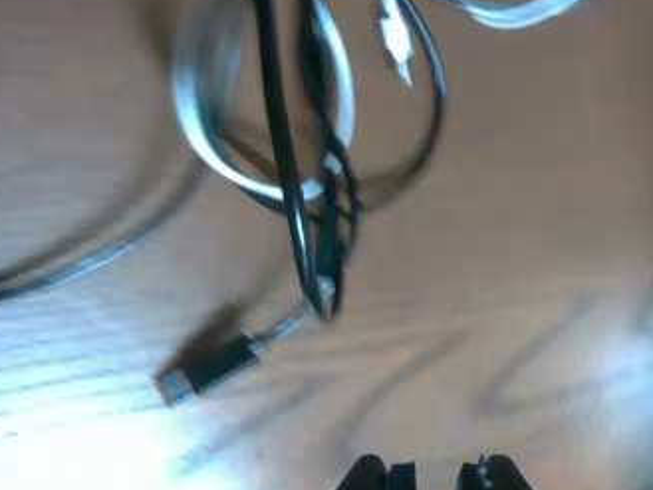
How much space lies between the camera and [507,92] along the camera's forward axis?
332 millimetres

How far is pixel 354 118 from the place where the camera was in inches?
11.52

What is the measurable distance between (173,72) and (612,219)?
0.899 feet

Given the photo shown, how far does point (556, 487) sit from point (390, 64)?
28.8 centimetres

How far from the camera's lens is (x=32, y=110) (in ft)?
0.778

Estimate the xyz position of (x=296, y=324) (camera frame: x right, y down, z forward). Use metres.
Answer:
(-0.012, 0.036, 0.294)

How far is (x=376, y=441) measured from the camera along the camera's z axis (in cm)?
32.5

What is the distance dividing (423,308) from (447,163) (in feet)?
0.244

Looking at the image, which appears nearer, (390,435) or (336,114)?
(336,114)

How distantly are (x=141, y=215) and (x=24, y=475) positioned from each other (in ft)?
0.339

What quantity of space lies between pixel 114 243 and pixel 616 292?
0.305 m

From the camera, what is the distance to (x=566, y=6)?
34.3 cm

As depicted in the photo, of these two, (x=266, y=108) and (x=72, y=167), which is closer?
(x=72, y=167)

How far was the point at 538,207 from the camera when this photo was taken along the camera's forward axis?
354 mm

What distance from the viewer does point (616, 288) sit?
1.306 feet

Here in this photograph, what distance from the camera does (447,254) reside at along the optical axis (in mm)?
329

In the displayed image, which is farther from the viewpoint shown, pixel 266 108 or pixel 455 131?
pixel 455 131

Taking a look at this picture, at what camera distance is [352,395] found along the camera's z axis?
1.031 ft

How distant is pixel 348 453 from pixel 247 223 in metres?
0.126

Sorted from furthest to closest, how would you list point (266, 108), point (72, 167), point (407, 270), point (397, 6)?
point (407, 270), point (397, 6), point (266, 108), point (72, 167)

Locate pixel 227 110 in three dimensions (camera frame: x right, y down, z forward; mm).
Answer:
(-38, -53, 267)

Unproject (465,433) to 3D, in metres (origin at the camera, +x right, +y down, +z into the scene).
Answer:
(0.078, 0.106, 0.354)

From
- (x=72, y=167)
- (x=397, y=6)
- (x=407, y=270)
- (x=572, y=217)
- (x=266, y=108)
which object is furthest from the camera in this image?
(x=572, y=217)
